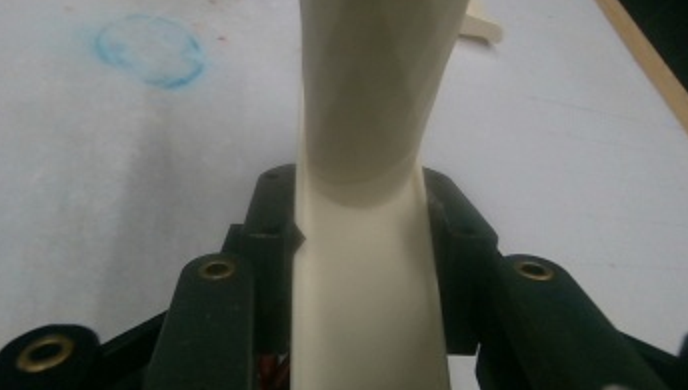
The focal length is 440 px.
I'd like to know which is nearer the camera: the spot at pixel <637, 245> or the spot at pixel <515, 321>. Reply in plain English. Looks like the spot at pixel <515, 321>.
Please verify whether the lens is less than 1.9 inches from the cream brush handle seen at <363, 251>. no
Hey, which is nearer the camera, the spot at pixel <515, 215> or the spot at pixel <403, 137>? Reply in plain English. Looks like the spot at pixel <403, 137>.
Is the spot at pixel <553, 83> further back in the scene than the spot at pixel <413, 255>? yes
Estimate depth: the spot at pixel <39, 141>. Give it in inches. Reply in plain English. About 6.0 inches from the camera.
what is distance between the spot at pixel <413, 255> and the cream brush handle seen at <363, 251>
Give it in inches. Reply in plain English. Roughly 0.4 inches.
